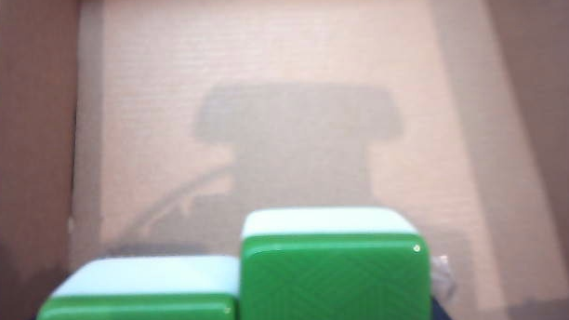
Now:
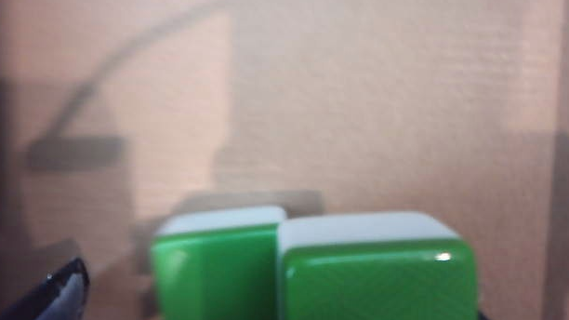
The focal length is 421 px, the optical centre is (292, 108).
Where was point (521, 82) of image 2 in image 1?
[440, 115]
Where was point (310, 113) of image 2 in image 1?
[304, 123]
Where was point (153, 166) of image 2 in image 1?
[194, 151]
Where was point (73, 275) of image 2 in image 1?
on the gripper
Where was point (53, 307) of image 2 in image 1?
on the gripper
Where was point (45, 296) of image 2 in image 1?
on the gripper
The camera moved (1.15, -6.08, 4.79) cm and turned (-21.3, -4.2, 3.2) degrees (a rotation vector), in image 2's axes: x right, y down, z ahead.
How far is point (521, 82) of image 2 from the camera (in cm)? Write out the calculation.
Same point in image 1: (440, 115)
Lens distortion: small
Corrected for the turn = (440, 115) rotated by (21.3, 4.2, -3.2) degrees = (484, -61)
Disparity in y = -61 − 82 = -143 px
Pixels from centre = -61 − 108 = -169 px
Depth = (focal length × move down − pixels from centre × move ahead) ÷ disparity = (421 × (-6.08) − (-169) × 4.79) ÷ (-143) = (-2559.68 − (-809.51)) ÷ (-143) = -1750.17 ÷ (-143) = 12.2 cm
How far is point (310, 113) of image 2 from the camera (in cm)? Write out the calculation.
Same point in image 1: (304, 123)
Lens distortion: small
Corrected for the turn = (304, 123) rotated by (21.3, 4.2, -3.2) degrees = (333, -41)
Disparity in y = -41 − 113 = -154 px
Pixels from centre = -41 − 108 = -149 px
Depth = (focal length × move down − pixels from centre × move ahead) ÷ disparity = (421 × (-6.08) − (-149) × 4.79) ÷ (-154) = (-2559.68 − (-713.71)) ÷ (-154) = -1845.97 ÷ (-154) = 12.0 cm
